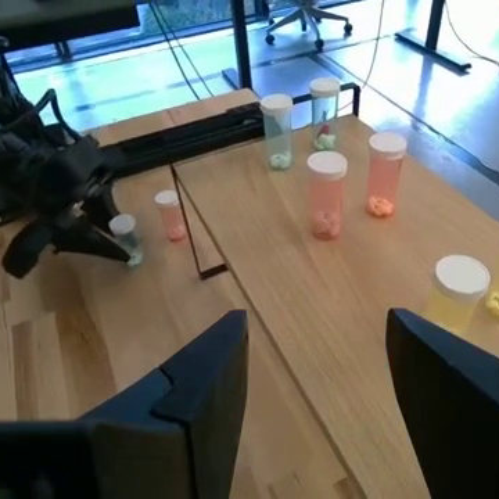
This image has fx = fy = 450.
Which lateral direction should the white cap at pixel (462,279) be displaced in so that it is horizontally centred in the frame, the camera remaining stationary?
left
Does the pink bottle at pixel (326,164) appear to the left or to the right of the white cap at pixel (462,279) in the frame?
left
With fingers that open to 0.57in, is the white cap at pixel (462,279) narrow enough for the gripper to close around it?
no
